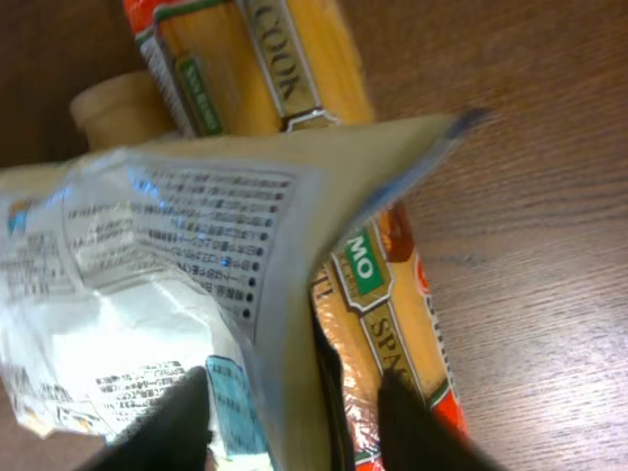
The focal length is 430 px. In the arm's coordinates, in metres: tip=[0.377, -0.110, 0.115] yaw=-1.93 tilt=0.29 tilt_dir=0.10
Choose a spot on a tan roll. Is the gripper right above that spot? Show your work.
Tan roll: at (119, 111)
Going straight down, the gripper lands at: (324, 262)
Error right in the image ~ -0.087 m
Error up in the image ~ 0.071 m
Image right, in the arm's axes = (cos(yaw), sin(yaw)) = (cos(-1.93), sin(-1.93)) = (-0.352, -0.936)
Image up, in the arm's axes = (-sin(yaw), cos(yaw)) = (0.936, -0.352)
Move = error right * image right + error up * image up = -0.087 * (-0.352, -0.936) + 0.071 * (0.936, -0.352) = (0.097, 0.056) m
Goal = tip + move = (0.377, -0.110) + (0.097, 0.056) = (0.474, -0.054) m
Distance to move = sqrt(0.097**2 + 0.056**2) = 0.112 m
Lined up (within 0.02 m)? 0.112 >= 0.02, so no
